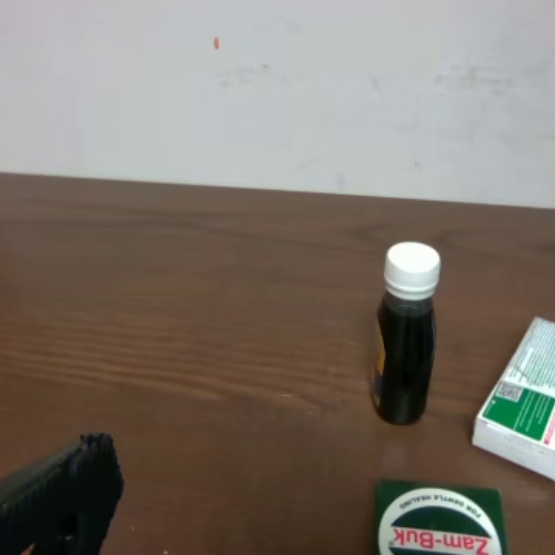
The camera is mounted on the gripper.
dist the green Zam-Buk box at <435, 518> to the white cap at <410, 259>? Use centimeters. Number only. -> 12.8
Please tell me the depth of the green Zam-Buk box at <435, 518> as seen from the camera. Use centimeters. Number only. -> 23.6
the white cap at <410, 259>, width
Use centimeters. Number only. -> 2.8
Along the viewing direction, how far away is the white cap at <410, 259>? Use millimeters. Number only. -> 267
